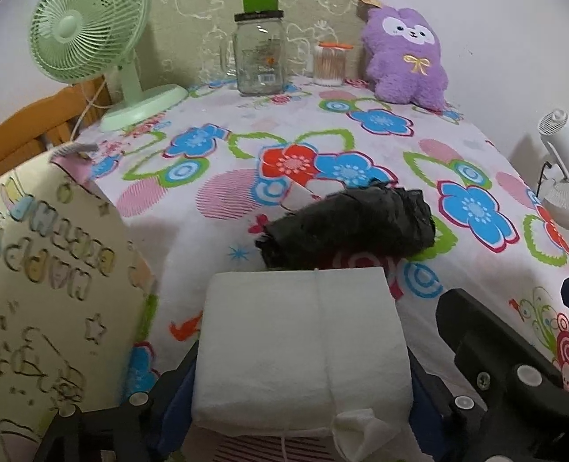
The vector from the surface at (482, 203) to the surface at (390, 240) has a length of 13.3 cm.
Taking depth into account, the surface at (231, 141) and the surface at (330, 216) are 18.3 cm apart.
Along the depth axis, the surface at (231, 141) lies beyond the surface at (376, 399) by 20.1 cm.
